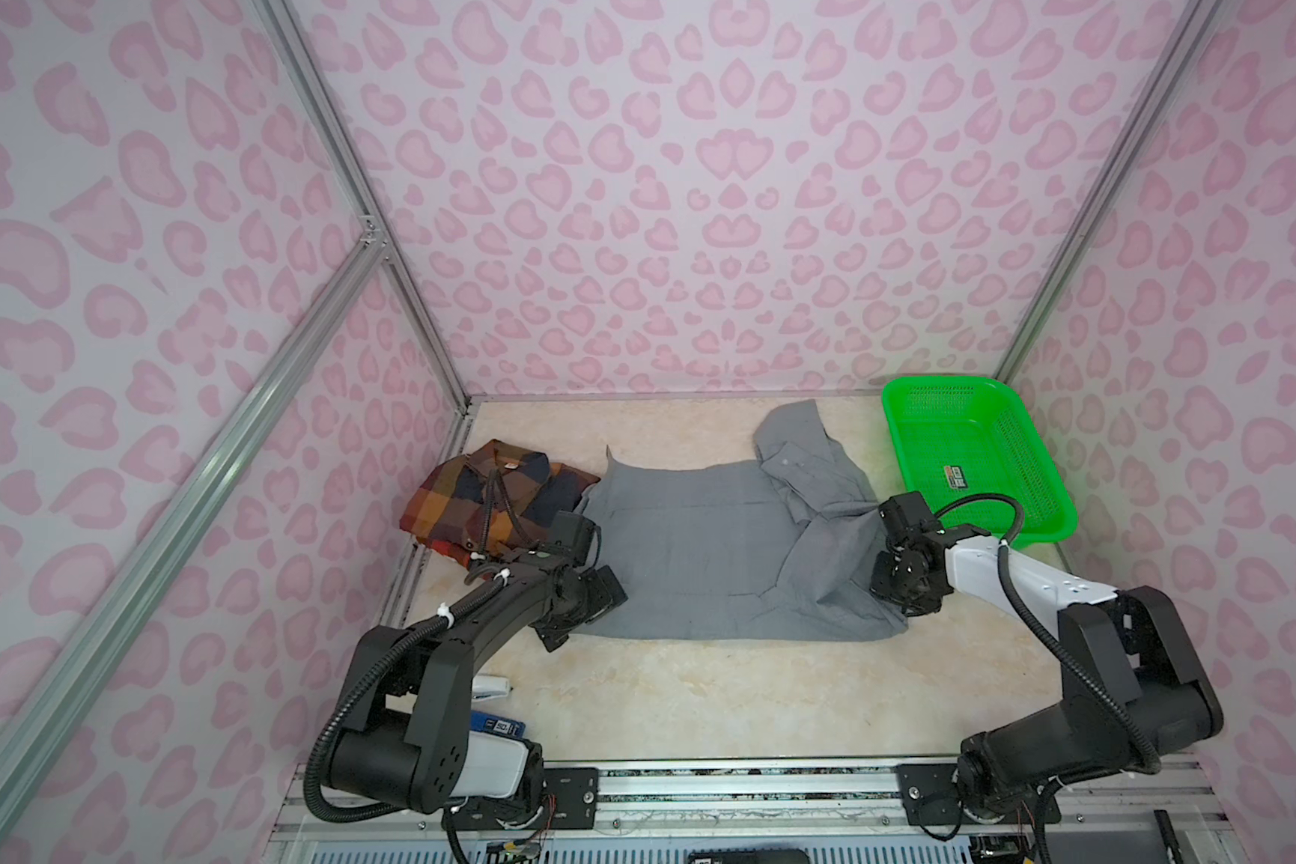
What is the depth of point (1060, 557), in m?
1.029
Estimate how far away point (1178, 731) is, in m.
0.440
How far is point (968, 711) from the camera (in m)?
0.820
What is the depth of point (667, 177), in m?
0.912
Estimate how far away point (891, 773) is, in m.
0.777
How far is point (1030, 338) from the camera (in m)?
1.116
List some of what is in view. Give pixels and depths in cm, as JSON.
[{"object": "aluminium base rail", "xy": [832, 813], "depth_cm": 74.0}]
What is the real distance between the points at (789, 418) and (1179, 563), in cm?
66.8
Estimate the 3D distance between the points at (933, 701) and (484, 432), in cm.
96.3
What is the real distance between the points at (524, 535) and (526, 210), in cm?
54.1
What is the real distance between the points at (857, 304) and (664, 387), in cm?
44.1
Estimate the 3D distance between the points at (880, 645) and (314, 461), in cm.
90.1
